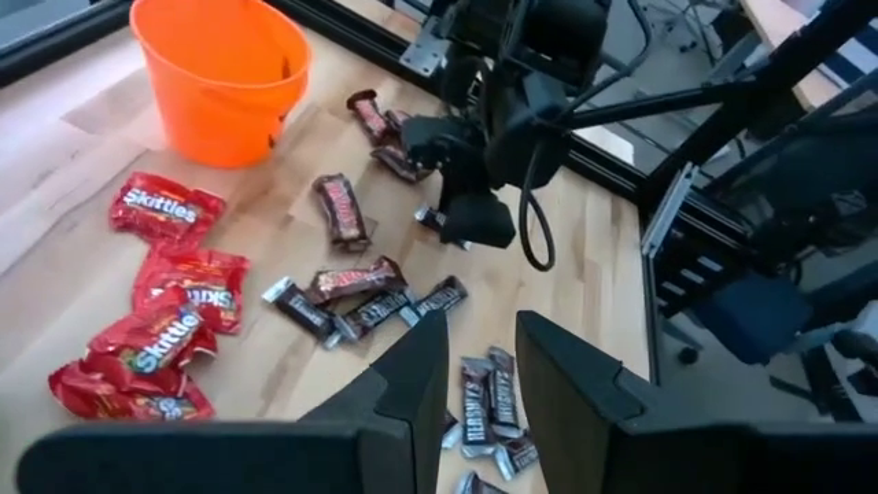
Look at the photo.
Q1. Which half of the photo should I crop off to remove the red packet seen at x=166, y=212, right or left? Format: JSON
A1. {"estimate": "left"}

Q2. If the robot kept only the left half of the image, would the red packet seen at x=166, y=212 still be visible? Format: JSON
A2. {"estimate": "yes"}

